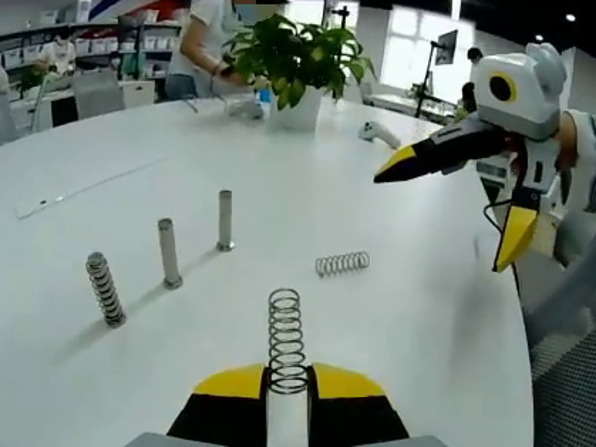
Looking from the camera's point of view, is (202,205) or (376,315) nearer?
(376,315)

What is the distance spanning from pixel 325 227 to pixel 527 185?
22.4cm

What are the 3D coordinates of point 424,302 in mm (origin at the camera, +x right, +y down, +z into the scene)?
(115, 71, 250)

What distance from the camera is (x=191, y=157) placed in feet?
1.691

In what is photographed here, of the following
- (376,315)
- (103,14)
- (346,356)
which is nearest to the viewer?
(346,356)

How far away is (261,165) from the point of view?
1.677ft

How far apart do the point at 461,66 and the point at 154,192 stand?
5.536 meters

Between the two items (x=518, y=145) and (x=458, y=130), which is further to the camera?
(x=458, y=130)

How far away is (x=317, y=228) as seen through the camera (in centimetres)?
34.3

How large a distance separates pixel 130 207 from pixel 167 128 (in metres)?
0.449

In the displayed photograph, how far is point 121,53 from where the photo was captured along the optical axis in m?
3.497

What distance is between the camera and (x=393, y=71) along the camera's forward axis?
498.9 centimetres

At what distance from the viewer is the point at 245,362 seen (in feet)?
0.588

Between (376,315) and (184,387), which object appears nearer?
(184,387)

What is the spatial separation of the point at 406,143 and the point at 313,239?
0.707 metres

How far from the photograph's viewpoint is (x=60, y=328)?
0.165 m

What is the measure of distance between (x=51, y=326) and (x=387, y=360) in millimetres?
254

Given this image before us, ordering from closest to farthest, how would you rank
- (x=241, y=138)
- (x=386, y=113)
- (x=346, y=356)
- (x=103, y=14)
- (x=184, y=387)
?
(x=184, y=387) → (x=346, y=356) → (x=241, y=138) → (x=386, y=113) → (x=103, y=14)

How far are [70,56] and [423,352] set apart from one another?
194.68 inches

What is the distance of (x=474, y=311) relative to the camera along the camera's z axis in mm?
244

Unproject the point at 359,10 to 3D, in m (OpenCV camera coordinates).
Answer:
(1.226, -4.220, 4.810)

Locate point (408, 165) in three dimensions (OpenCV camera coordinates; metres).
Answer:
(0.104, -0.054, 0.265)

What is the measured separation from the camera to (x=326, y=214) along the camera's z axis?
1.238ft
